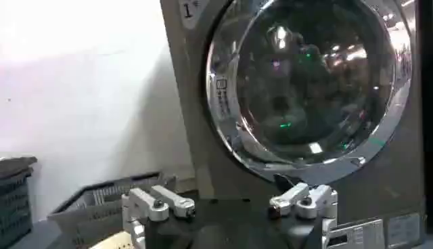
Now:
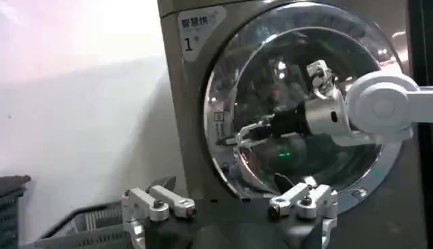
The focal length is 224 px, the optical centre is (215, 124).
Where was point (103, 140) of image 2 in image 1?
[105, 119]
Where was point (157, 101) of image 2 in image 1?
[157, 78]
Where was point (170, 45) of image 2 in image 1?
[169, 14]
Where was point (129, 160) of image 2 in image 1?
[132, 139]
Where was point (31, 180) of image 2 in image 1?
[37, 162]
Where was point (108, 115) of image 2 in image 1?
[108, 94]
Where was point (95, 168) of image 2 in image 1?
[99, 147]
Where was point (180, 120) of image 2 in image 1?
[182, 92]
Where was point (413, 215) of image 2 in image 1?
[412, 181]
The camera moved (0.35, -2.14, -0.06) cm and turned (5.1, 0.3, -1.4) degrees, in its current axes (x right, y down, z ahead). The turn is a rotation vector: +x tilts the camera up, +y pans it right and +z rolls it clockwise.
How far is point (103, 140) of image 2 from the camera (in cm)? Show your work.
In image 1: (105, 119)
Lens distortion: small
Without the rotation = (105, 119) rotated by (-5.1, -0.3, 1.4) degrees = (103, 136)
Shift in y = 136 - 140 = -4 px, too small to triangulate
Estimated depth ~ 138.1 cm
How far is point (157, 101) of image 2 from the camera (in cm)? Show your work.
In image 1: (157, 78)
Lens distortion: small
Without the rotation = (157, 78) rotated by (-5.1, -0.3, 1.4) degrees = (157, 97)
Shift in y = 97 - 101 = -4 px, too small to triangulate
Estimated depth ~ 135.3 cm
